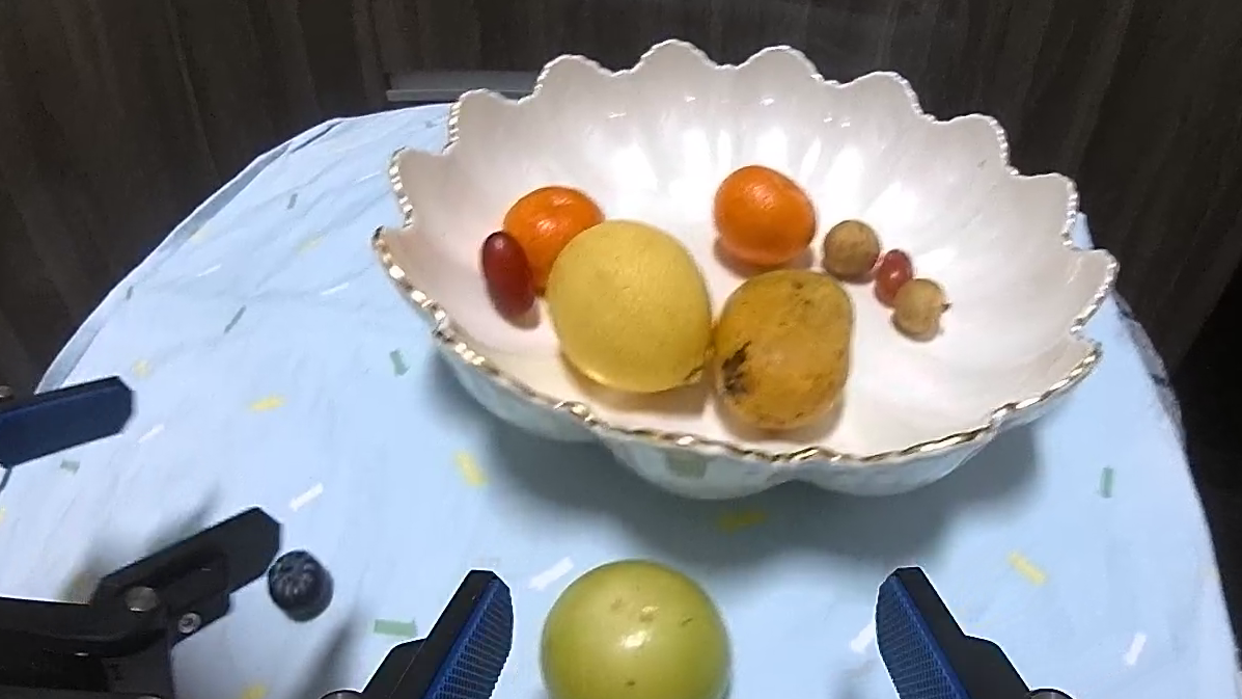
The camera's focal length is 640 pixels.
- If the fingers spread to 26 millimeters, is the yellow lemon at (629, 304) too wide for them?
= yes
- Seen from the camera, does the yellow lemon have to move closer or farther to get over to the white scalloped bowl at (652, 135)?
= farther
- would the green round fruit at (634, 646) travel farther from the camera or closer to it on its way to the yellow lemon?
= farther
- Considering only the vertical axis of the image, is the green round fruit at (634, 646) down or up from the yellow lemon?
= down
